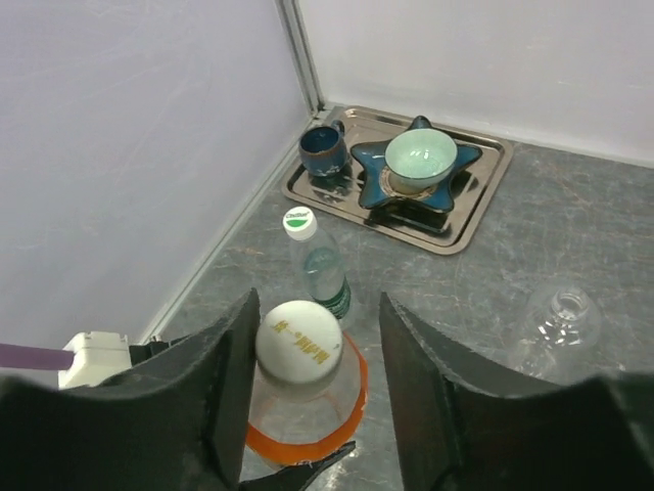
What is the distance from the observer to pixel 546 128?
67.1 cm

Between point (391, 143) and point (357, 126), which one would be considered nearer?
point (391, 143)

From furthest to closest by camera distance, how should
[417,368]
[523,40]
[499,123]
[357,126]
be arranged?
1. [357,126]
2. [499,123]
3. [523,40]
4. [417,368]

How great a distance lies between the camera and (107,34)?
49.0cm

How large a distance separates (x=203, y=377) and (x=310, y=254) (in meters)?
0.341

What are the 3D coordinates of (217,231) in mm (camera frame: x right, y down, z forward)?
(-207, -29, 767)

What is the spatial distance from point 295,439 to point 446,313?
1.412ft

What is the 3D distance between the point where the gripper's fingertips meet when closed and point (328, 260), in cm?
28.7

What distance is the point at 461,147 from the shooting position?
65.7 centimetres

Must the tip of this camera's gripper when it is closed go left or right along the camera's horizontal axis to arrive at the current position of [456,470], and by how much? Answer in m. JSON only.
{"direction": "right", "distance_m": 0.025}

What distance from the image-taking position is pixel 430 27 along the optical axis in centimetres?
63.8

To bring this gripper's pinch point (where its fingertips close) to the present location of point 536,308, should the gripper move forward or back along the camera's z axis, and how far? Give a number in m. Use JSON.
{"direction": "forward", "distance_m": 0.242}

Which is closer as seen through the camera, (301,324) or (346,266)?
(301,324)

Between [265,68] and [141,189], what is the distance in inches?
12.99

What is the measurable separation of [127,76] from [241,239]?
30.1 cm

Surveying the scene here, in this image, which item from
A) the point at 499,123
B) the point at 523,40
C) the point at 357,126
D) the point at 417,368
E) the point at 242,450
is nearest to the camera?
the point at 417,368

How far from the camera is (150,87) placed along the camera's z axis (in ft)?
1.839

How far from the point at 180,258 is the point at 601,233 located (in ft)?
2.192

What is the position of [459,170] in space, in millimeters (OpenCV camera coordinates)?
(215, -122, 639)

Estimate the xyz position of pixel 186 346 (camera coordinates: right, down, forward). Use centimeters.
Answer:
(-3.3, 2.4, 9.4)

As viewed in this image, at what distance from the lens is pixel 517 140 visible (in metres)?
0.690

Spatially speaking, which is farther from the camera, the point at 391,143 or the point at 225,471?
the point at 391,143

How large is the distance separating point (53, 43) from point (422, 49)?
0.536 metres

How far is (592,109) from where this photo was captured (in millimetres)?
610

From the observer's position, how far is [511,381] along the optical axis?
70 millimetres

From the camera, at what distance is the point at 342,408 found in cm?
16.1

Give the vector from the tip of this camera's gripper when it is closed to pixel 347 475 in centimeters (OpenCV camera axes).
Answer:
(2.9, 24.8, 31.7)
